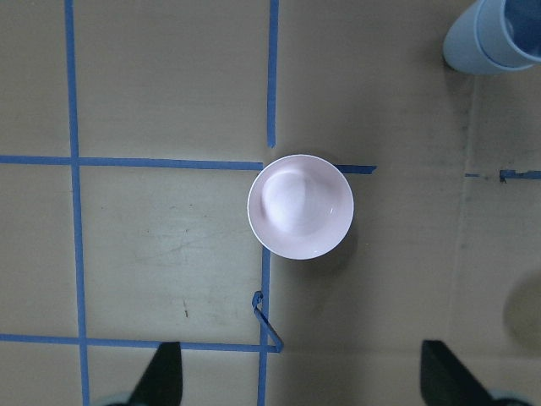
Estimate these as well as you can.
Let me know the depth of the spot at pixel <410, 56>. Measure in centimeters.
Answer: 45.3 centimeters
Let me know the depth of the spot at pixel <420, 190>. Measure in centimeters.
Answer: 47.7 centimeters
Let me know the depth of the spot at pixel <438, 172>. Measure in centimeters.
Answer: 47.3 centimeters
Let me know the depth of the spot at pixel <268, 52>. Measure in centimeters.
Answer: 45.6 centimeters
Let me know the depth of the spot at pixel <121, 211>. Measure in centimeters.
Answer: 48.9 centimeters
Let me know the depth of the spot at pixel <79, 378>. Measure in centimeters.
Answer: 52.6 centimeters
